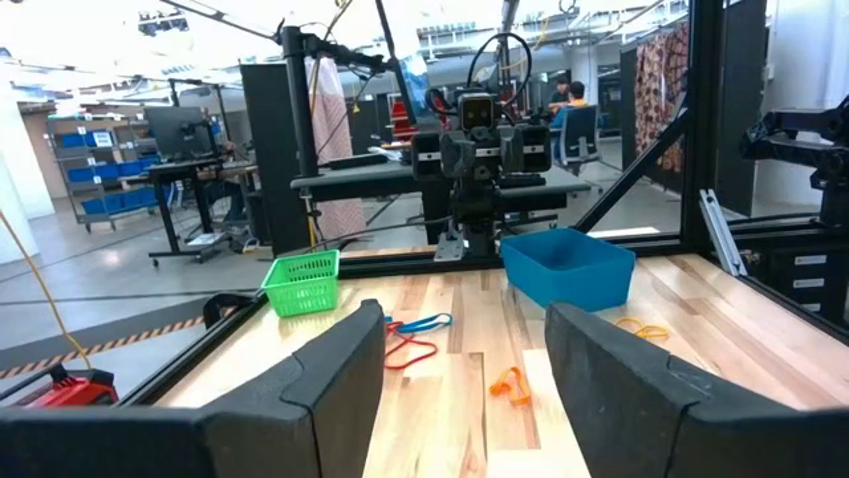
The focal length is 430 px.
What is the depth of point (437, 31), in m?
4.586
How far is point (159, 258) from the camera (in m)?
4.424
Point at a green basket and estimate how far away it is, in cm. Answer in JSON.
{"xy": [299, 284], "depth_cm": 63.5}
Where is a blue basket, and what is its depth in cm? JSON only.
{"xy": [552, 256], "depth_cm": 70.7}
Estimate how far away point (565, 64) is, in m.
4.769
